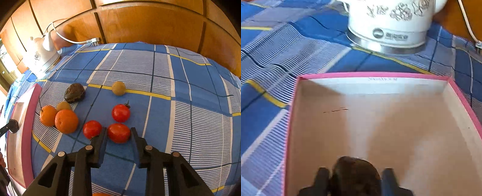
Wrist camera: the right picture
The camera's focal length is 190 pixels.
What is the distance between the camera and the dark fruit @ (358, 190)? Around 0.097 m.
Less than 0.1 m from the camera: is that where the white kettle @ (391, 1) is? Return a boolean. False
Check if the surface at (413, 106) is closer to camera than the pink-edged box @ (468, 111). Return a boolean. False
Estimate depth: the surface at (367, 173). Around 0.108 m.
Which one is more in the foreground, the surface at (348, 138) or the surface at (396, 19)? The surface at (348, 138).
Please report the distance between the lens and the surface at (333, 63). Around 0.266 m.
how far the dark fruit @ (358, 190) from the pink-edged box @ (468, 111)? Around 0.156 m.
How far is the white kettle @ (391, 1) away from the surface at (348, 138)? Around 0.203 m.
